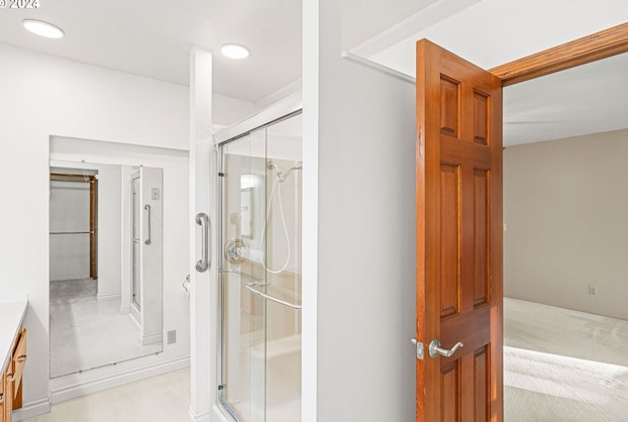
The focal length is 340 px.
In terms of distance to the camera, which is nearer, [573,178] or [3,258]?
[3,258]

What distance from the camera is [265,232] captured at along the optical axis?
1889 millimetres

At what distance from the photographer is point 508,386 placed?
255 cm

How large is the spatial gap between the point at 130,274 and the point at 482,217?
2.77m

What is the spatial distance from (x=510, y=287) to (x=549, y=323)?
1511 mm

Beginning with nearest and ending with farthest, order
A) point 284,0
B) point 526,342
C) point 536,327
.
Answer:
point 284,0
point 526,342
point 536,327

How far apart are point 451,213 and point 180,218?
2.50 m

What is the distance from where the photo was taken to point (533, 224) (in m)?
5.26

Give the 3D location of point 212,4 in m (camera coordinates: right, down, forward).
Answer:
(-0.55, -1.12, 1.85)

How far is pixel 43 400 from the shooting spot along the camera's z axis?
7.85 ft

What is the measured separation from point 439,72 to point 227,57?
5.85 feet

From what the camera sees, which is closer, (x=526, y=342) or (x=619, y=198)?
(x=526, y=342)

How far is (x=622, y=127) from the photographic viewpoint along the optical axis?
161 inches

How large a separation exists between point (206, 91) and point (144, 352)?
7.38ft

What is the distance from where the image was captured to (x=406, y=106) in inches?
57.6

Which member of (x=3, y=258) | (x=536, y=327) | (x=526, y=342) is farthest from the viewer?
(x=536, y=327)

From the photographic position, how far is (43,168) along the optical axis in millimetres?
2438

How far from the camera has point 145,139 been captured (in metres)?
2.84

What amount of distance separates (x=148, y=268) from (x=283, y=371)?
178 centimetres

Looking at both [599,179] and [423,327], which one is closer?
[423,327]

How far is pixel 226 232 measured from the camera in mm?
2251

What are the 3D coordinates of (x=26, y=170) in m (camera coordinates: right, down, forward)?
(-2.00, -0.29, 2.38)

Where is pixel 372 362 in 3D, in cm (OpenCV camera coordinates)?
(22, 59, 130)
